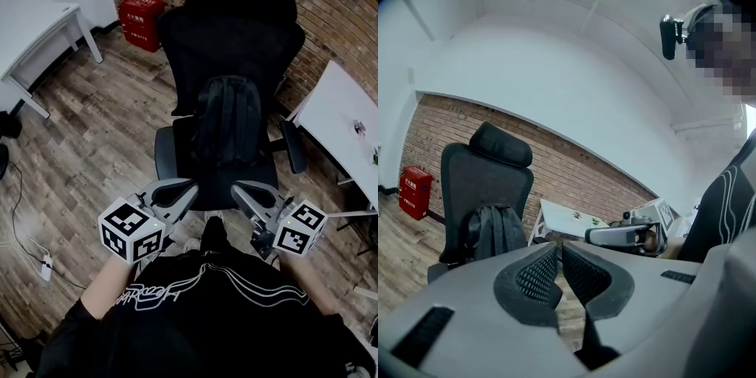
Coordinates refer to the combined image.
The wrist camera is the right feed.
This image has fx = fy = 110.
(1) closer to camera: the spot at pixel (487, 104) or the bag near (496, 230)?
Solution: bag near (496, 230)
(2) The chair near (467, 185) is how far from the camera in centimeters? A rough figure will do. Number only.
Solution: 38
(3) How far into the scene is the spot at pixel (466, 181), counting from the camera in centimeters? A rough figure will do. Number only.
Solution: 37
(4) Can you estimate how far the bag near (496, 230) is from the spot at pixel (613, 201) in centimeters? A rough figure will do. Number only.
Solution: 146
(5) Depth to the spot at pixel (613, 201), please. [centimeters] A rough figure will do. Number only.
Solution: 150
